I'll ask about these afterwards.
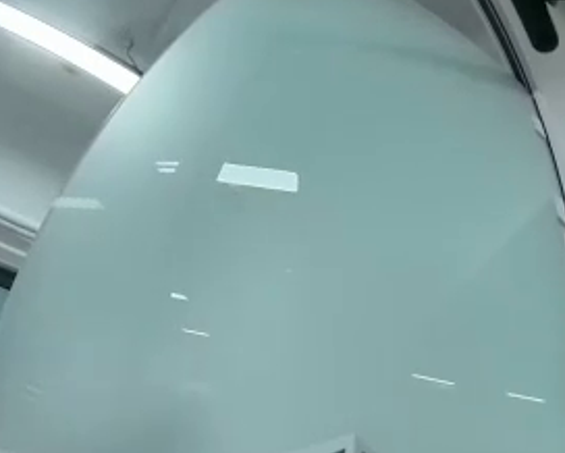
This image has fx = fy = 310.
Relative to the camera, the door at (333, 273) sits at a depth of 44.6 cm.
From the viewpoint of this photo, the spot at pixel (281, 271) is 43.8 cm away.
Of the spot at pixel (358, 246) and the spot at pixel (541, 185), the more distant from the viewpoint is the spot at pixel (541, 185).
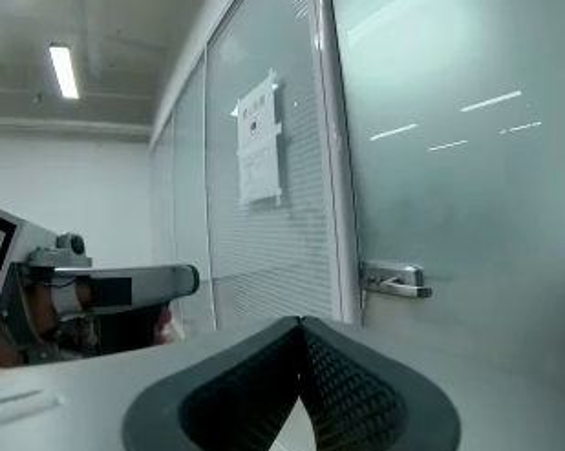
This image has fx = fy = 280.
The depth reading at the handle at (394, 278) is 58.1 cm.
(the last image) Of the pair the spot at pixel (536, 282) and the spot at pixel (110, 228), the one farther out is the spot at pixel (110, 228).
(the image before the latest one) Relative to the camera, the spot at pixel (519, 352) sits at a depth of 40.9 cm.
